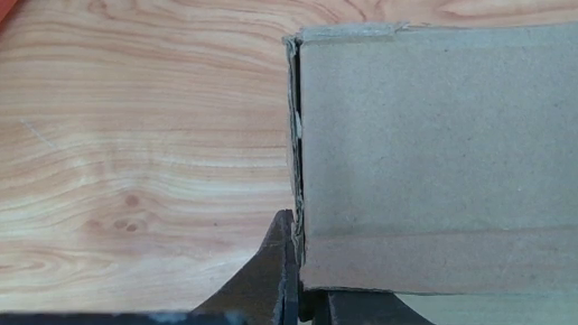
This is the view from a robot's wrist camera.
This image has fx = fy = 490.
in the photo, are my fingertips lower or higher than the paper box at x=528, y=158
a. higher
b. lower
b
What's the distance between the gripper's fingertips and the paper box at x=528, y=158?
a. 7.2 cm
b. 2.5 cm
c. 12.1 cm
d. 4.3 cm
a
